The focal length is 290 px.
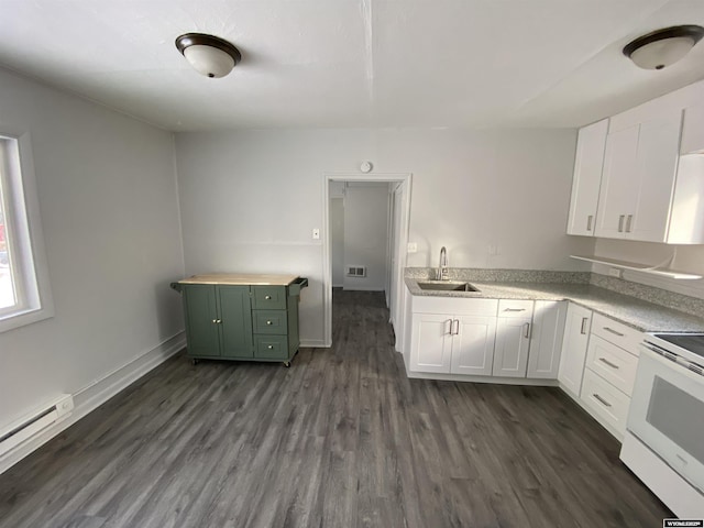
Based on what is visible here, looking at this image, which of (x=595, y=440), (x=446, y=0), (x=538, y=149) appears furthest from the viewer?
(x=538, y=149)

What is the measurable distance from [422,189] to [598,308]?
5.86ft

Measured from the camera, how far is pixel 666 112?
6.48 ft

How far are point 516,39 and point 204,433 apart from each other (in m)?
3.01

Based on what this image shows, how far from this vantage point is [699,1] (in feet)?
3.76

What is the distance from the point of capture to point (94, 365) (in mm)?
2322

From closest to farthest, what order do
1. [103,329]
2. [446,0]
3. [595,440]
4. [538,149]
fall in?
[446,0]
[595,440]
[103,329]
[538,149]

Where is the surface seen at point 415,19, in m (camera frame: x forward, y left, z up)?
(1.27, -0.28, 1.08)

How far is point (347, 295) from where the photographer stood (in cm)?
578

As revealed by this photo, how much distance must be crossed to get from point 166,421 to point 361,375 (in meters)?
1.62

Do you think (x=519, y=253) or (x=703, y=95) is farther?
(x=519, y=253)

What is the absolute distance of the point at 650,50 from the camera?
1.38m

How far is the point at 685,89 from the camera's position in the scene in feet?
6.10

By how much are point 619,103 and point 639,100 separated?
0.11 metres

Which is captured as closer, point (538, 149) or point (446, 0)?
point (446, 0)

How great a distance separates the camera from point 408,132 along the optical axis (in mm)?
2949

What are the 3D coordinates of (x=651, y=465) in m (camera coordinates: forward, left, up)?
(1.61, -1.67, -1.12)

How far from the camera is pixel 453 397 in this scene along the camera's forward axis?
2.51m

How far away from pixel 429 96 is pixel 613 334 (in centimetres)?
214

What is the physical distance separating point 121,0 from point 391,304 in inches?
155

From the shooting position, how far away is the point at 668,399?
1.55 m

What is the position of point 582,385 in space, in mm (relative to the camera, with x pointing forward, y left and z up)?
(2307, -1837, -969)
